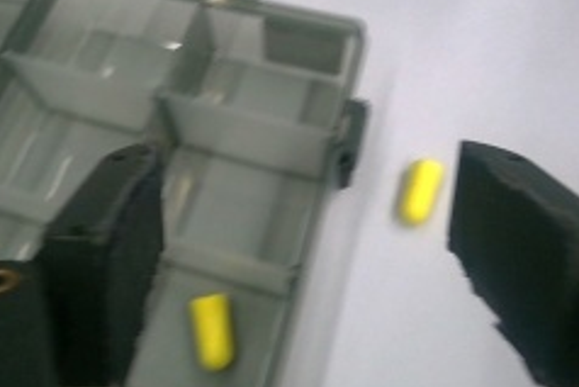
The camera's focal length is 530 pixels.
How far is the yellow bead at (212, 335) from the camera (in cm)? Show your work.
Actual span ≈ 2.5 cm
Edge pixels: (209, 295), (216, 370)
Span in the image = sqrt((216 - 209)^2 + (370 - 295)^2) = 75 px
Depth = focal length * actual span / span in the image = 530 * 2.5 / 75 = 17.7 cm
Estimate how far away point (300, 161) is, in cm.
20.4
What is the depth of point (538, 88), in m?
0.235
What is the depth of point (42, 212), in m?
0.193
